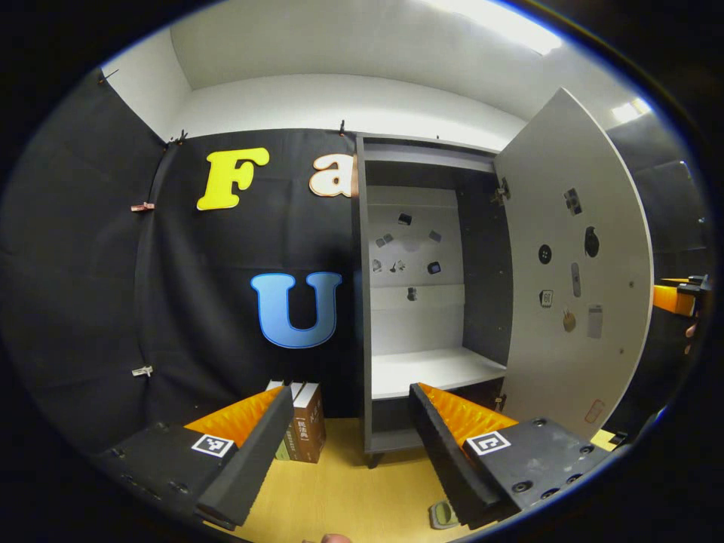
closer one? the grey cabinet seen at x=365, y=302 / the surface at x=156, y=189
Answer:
The grey cabinet seen at x=365, y=302
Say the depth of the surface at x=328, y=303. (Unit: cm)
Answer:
About 86.9 cm
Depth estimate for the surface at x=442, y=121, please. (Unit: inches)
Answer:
About 41.5 in
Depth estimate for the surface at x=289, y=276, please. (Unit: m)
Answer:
About 0.840 m
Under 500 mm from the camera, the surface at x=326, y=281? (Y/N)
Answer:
N
